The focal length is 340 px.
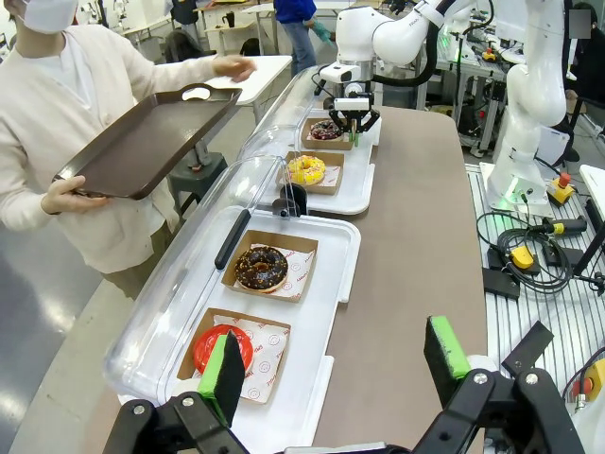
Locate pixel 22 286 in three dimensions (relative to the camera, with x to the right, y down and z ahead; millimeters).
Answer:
(-1842, 361, 1699)

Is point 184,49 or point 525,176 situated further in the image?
point 184,49

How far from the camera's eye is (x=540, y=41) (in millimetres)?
545

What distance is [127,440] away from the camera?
0.073 meters

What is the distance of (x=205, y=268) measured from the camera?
0.406 metres

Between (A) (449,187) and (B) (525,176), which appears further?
(B) (525,176)

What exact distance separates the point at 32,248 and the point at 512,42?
12.299 ft

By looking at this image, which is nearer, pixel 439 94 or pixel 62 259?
pixel 62 259

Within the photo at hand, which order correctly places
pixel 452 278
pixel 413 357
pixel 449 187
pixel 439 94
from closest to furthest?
pixel 413 357 → pixel 452 278 → pixel 449 187 → pixel 439 94

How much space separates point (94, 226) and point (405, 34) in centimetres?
74.8

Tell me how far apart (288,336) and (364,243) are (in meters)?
0.245

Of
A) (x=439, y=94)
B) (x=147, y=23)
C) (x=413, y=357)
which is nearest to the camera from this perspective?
(x=413, y=357)

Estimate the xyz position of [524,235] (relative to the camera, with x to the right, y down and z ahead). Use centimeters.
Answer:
(62.3, 1.3, 81.8)

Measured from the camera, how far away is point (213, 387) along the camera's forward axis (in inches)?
3.99

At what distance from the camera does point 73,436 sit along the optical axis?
107.2cm

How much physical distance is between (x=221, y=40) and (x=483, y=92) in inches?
114.31

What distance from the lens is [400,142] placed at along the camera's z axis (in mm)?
905

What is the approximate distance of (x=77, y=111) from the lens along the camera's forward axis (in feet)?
1.641

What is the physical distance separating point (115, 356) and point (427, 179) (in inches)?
29.03

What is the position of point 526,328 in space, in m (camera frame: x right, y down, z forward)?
(0.512, 0.222, 0.641)

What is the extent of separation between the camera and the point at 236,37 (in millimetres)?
3478

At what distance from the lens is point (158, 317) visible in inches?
14.67

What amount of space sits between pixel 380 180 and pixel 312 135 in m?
0.233
